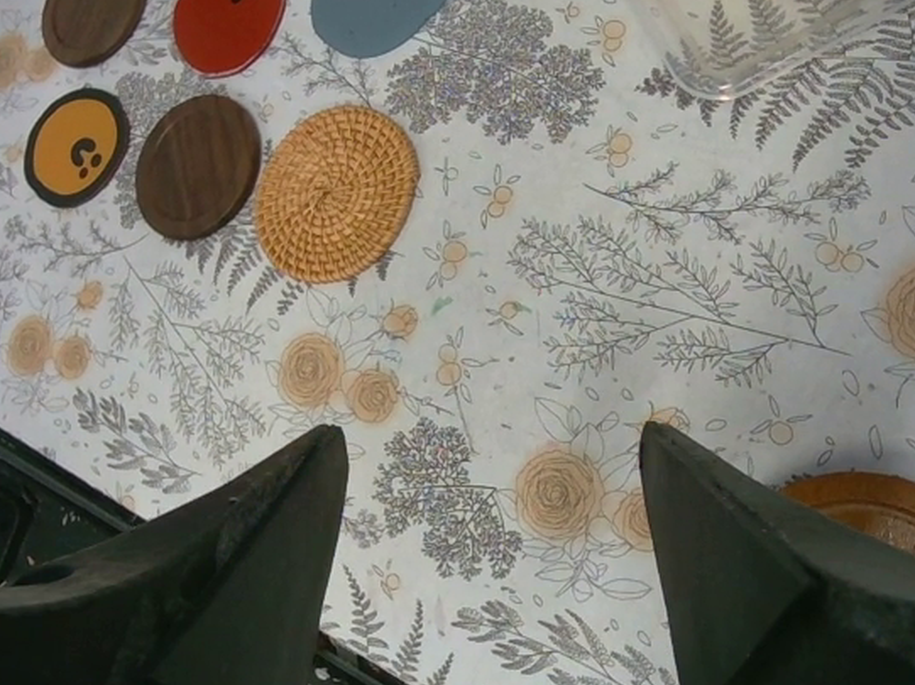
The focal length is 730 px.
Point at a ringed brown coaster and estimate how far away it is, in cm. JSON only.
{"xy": [342, 173], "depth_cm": 39.0}
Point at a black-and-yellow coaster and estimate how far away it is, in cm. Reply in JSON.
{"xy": [78, 141], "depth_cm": 47.4}
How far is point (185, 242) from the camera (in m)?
0.429
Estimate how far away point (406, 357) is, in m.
0.364
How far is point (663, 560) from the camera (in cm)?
12.9
